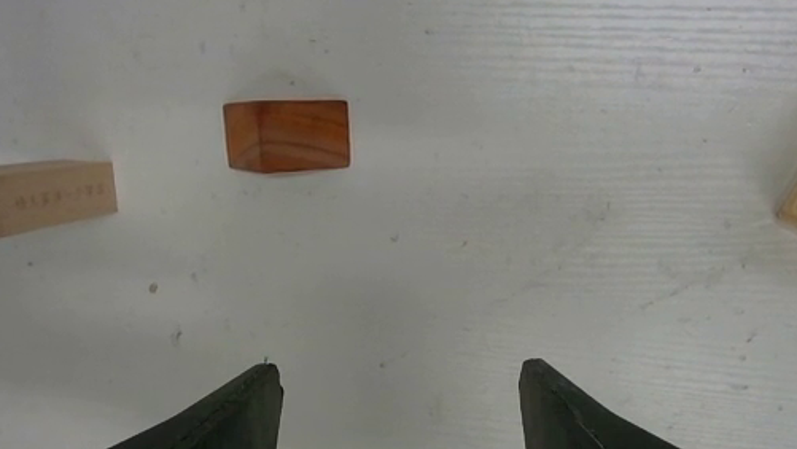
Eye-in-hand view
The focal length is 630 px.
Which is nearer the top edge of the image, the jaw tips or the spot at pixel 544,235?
The spot at pixel 544,235.
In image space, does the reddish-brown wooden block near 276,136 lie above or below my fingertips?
Above.
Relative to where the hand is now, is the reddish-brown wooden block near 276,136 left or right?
Left.
